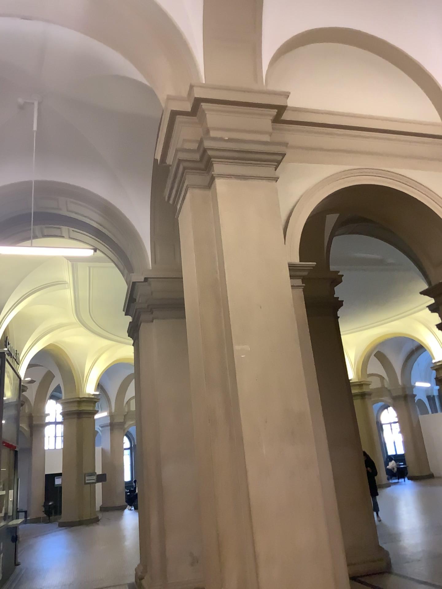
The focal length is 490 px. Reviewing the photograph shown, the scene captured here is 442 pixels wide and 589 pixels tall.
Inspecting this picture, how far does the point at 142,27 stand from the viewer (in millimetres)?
4598

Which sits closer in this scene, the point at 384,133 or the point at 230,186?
the point at 230,186

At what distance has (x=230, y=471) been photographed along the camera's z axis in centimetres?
338

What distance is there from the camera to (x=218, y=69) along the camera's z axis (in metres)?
4.39

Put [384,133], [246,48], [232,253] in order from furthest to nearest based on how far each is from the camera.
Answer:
[384,133]
[246,48]
[232,253]

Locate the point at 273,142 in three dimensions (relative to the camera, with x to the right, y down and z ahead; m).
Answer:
(0.48, -1.29, 4.34)

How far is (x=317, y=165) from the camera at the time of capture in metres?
4.55

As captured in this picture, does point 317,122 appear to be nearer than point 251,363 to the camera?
No

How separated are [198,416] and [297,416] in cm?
85

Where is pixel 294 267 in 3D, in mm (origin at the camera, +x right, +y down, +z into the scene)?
(615, -176, 4027)

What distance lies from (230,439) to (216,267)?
1283 mm

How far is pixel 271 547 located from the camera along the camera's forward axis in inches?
122

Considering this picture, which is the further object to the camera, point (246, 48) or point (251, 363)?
point (246, 48)

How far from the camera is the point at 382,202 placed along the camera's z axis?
4.82m

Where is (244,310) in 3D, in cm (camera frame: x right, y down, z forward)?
(18, 17, 368)

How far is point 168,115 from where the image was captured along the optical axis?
15.0 ft

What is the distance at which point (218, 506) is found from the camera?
3363 millimetres

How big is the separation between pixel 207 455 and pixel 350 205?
9.07ft

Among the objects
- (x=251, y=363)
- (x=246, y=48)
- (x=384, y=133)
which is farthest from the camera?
(x=384, y=133)

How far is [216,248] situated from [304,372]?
1159mm

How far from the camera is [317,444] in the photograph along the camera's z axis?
11.4ft

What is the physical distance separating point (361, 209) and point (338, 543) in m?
3.04

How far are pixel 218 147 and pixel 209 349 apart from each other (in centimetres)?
168
